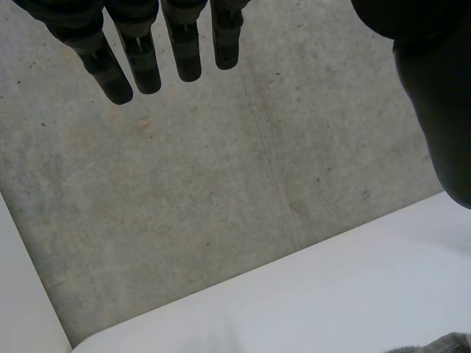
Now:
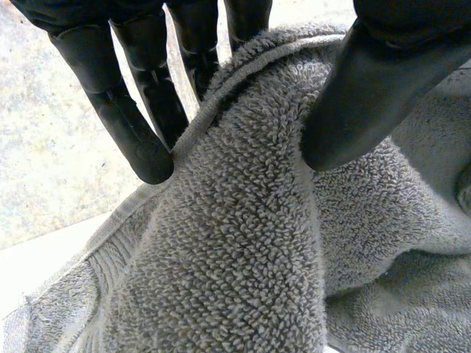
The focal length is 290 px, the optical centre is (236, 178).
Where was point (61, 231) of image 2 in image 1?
[174, 303]
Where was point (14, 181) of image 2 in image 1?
[140, 261]
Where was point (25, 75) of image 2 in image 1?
[151, 177]
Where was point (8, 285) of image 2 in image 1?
out of view
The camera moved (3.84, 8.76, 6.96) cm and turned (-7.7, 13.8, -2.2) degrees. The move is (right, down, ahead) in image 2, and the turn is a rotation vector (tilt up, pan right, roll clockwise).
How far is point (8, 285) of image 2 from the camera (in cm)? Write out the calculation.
Same point in image 1: out of view, so can't triangulate
Depth ≈ 40.8 cm
